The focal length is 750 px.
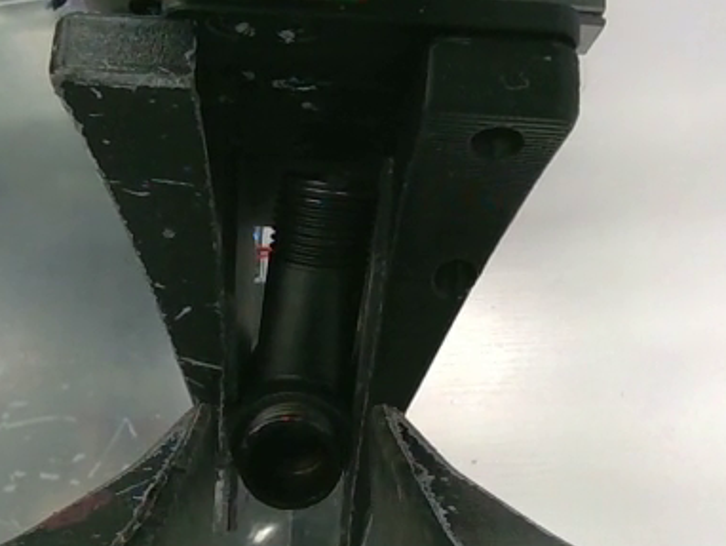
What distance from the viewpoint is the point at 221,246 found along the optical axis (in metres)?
0.133

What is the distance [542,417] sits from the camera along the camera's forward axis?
43.6 centimetres

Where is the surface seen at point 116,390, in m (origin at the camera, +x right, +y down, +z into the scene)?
(-0.162, 0.078, 0.476)

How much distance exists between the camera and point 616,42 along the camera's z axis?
558mm

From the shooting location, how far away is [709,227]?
0.479m

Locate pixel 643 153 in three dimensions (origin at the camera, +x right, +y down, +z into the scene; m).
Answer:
(0.185, -0.078, 0.512)

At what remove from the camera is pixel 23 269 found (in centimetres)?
53.4

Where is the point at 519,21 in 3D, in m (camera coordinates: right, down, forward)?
(0.022, -0.035, 0.109)

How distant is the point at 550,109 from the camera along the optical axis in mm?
107

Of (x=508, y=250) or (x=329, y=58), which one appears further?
(x=508, y=250)

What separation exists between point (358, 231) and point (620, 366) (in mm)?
340

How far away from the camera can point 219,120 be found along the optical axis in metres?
0.125

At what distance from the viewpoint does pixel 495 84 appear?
0.107 m

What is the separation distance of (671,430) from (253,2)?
39.0cm

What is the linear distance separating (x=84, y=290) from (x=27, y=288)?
0.046 m

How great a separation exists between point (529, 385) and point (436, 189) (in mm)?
347

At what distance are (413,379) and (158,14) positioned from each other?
8.2cm

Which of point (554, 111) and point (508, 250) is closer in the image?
point (554, 111)

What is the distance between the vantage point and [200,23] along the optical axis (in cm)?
10.8

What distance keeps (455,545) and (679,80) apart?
524 millimetres

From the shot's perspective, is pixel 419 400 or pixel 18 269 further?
pixel 18 269

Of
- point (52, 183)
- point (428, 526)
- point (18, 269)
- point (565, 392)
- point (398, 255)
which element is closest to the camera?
point (428, 526)

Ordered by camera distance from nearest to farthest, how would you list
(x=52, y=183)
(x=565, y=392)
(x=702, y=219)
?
(x=565, y=392)
(x=702, y=219)
(x=52, y=183)
